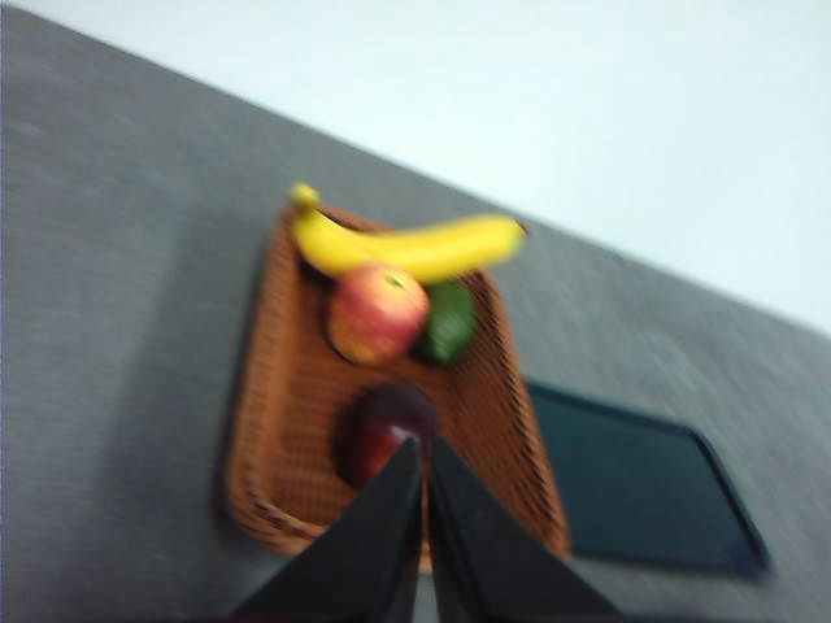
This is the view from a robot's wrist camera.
- You're looking through the wrist camera. How would you move to aim straight at the basket at (287, 493)?
- left 80 millimetres, down 146 millimetres
- Is the tool tip left of the apple at (379, 305)? Return a boolean.
- false
- Please tell me the depth of the apple at (379, 305) as seen from the camera.
- 402 millimetres
- How far ahead along the tool axis is the basket at (287, 493) from the TCP?
- 177 millimetres
